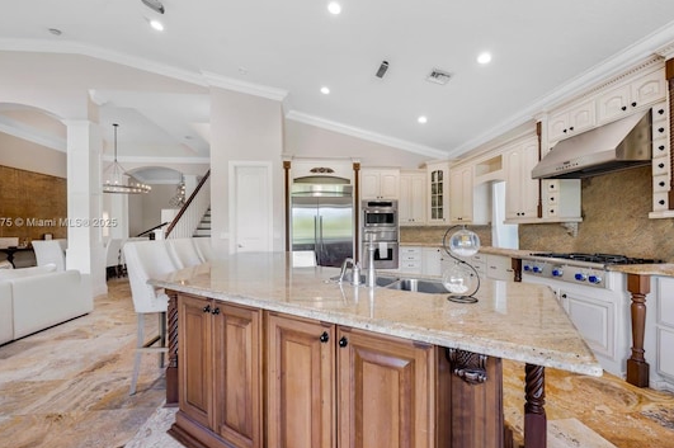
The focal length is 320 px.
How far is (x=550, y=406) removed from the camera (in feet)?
6.25

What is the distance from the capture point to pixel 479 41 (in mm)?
2756

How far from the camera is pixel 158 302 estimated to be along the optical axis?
2.27 m

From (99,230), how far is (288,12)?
4491 mm

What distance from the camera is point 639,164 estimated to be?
232 cm

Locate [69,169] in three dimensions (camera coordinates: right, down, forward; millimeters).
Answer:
(-4015, -824, 5144)

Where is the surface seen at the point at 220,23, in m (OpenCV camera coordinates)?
(-1.27, -2.22, 3.63)

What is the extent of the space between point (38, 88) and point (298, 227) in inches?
173

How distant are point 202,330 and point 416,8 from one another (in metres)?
2.81

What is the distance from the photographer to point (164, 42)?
442 centimetres

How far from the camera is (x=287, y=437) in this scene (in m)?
1.27

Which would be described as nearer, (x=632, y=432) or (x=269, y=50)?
(x=632, y=432)

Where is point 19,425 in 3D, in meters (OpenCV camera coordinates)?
(-1.85, 1.19, 2.03)

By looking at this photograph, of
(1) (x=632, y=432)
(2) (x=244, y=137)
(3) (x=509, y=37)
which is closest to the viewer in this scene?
(1) (x=632, y=432)

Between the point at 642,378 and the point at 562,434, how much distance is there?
95 centimetres

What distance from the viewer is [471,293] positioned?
122 cm

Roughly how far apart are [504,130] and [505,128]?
0.11 ft

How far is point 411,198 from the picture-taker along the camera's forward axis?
5.66 metres

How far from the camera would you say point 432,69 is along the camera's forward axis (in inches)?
132

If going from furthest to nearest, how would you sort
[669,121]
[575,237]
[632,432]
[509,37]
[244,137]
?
[244,137] → [575,237] → [509,37] → [669,121] → [632,432]

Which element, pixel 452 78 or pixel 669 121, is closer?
pixel 669 121

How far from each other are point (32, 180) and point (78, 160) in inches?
128
